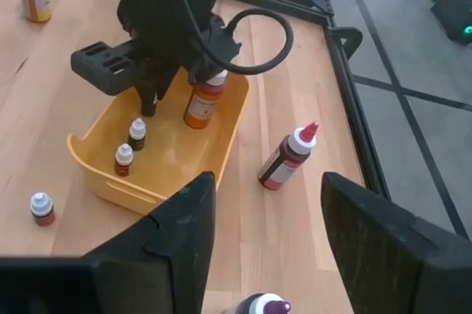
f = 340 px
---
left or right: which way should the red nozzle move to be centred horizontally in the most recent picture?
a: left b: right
a: left
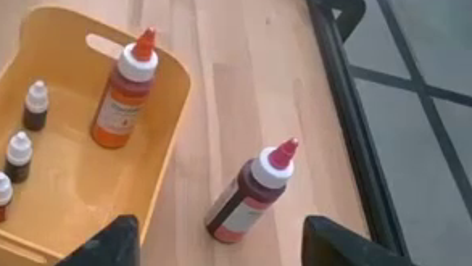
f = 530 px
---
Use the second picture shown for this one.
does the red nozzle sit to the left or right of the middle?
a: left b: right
a: left
